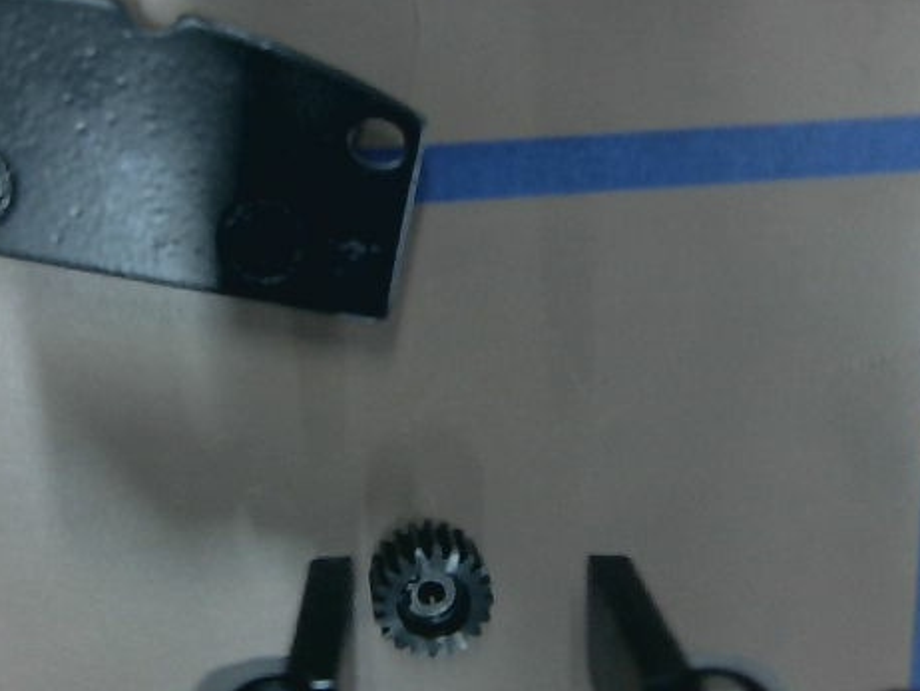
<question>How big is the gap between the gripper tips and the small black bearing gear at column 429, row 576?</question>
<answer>1.0 cm.</answer>
